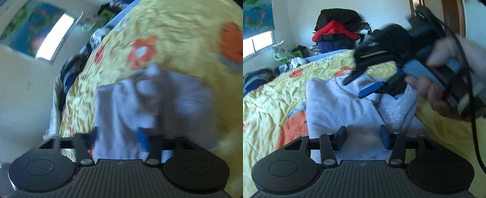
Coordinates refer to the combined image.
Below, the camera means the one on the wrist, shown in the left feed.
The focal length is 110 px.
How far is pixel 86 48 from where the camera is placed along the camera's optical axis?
1047 mm

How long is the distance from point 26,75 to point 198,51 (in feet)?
7.617

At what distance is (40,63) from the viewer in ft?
5.300

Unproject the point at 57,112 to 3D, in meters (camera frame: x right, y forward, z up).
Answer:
(-0.588, 0.937, -0.099)

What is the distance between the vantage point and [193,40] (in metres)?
0.132

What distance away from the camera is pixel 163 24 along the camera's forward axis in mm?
199

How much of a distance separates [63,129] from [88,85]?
0.402 m

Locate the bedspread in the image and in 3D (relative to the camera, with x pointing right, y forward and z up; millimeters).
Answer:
[175,37], at (100, 165, 117)

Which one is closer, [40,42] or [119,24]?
[119,24]

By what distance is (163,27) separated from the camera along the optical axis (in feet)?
0.649

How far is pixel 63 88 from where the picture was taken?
2.640 ft

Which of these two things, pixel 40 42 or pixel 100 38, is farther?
pixel 40 42

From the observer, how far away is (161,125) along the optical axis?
124 millimetres

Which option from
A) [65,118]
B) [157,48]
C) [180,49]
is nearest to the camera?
[180,49]

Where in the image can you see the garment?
[121,106]

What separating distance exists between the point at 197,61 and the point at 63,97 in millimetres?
1061

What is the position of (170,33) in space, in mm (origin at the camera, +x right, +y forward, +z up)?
(98, 177, 135)

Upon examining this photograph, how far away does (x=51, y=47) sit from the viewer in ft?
5.553

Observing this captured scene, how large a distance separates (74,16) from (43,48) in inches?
37.17
